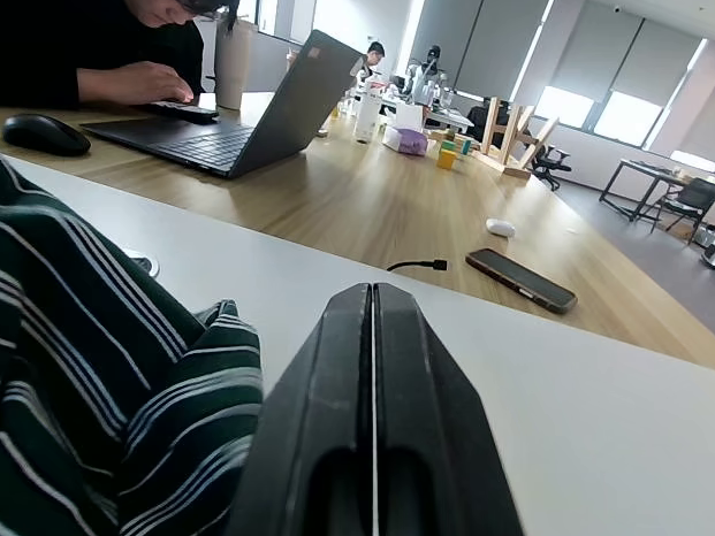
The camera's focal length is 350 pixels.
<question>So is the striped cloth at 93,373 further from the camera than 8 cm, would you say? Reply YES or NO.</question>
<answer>YES</answer>
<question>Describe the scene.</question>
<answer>A dark gripper points across a white surface toward a long wood-topped table in a bright office. A dark green striped cloth lies on the left, and the table holds a laptop, a mouse, a phone and other items. One person sits behind the laptop and another is in the background near the windows.</answer>
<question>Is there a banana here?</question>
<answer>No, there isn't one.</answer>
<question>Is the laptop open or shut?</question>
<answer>Open.</answer>
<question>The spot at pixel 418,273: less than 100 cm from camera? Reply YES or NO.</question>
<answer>YES</answer>
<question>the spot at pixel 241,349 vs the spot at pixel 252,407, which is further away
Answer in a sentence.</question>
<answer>Of the spot at pixel 241,349 and the spot at pixel 252,407, the camera is farther from the spot at pixel 241,349.</answer>
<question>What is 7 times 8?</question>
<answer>56.</answer>
